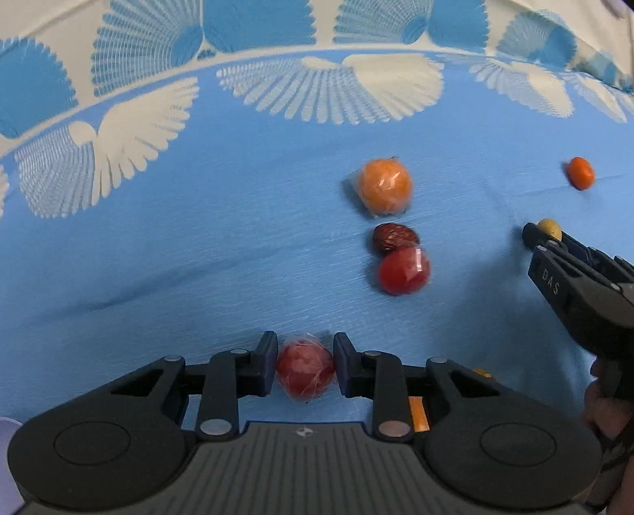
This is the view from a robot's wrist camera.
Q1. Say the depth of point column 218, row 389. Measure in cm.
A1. Approx. 7 centimeters

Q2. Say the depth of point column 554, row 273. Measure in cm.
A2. Approx. 13 centimeters

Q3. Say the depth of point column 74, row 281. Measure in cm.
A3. Approx. 19 centimeters

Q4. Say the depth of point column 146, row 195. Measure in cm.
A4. Approx. 23 centimeters

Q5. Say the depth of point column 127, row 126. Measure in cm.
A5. Approx. 26 centimeters

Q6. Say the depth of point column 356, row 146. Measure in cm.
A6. Approx. 24 centimeters

